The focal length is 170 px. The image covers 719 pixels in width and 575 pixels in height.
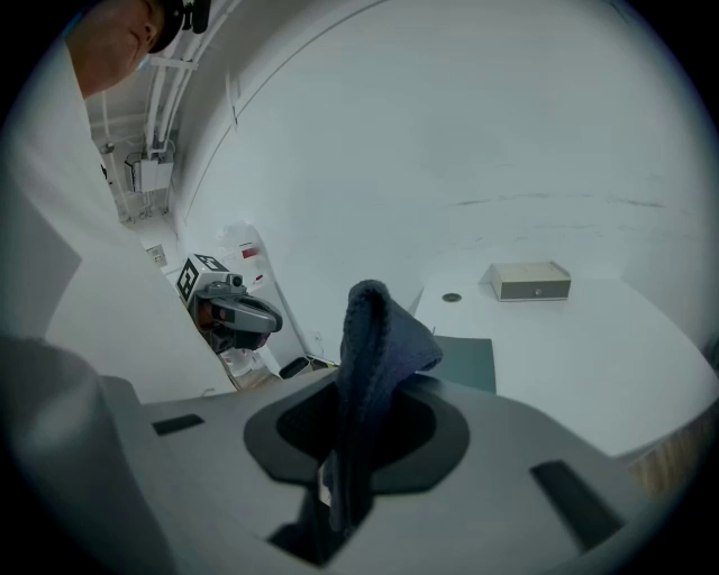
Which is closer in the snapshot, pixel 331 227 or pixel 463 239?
pixel 463 239

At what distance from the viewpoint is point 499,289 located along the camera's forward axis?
1.378ft

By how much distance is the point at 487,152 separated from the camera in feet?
1.198

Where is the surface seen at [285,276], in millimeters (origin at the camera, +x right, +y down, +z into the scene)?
(-502, -65, 1097)

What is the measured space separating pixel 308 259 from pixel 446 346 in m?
0.809

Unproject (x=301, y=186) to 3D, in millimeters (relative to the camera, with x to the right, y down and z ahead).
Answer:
(-289, -494, 749)

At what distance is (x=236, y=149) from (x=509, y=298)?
1762 mm

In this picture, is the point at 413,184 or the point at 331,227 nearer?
the point at 413,184

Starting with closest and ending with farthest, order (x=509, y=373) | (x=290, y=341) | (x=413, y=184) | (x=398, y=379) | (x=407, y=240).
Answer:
1. (x=398, y=379)
2. (x=509, y=373)
3. (x=413, y=184)
4. (x=407, y=240)
5. (x=290, y=341)

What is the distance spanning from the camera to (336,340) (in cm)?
110.3

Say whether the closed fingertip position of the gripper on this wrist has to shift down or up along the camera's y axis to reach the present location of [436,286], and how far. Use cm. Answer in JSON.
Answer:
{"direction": "up", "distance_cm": 5.1}

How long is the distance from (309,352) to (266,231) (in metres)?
1.002

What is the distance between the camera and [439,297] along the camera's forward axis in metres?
0.548

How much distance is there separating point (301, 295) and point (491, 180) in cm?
112.5

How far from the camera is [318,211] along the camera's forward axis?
2.498 feet

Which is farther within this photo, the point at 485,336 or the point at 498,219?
the point at 498,219

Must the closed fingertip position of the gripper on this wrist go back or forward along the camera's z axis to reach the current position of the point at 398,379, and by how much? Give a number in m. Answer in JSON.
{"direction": "back", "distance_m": 0.025}

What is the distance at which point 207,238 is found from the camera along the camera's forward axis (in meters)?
1.685

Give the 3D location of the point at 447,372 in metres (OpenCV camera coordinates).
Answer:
(0.160, 0.157, 0.271)

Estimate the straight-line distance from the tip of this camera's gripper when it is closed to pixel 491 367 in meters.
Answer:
0.294

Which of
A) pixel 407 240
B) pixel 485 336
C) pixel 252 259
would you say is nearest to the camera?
pixel 485 336

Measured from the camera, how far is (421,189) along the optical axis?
516 millimetres

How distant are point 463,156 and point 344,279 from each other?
705mm

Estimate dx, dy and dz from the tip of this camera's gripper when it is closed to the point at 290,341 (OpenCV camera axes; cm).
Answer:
(-54.5, 38.9, 115.2)

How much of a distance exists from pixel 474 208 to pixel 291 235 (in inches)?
34.92

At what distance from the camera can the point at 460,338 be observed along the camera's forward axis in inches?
13.28

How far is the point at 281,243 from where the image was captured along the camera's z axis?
98.4cm
